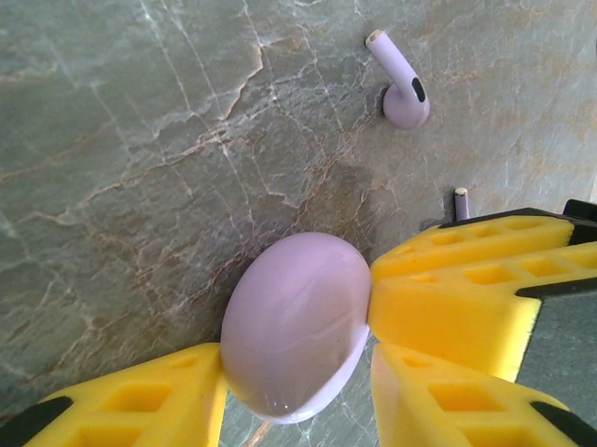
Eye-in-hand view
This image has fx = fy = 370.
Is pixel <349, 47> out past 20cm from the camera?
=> no
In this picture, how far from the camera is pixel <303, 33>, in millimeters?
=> approx. 90mm
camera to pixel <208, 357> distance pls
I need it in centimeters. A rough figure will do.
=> approx. 8cm
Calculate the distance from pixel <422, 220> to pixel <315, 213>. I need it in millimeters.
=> approx. 70mm
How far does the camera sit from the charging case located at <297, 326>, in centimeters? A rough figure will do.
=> approx. 8cm
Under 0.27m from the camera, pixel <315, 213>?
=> yes
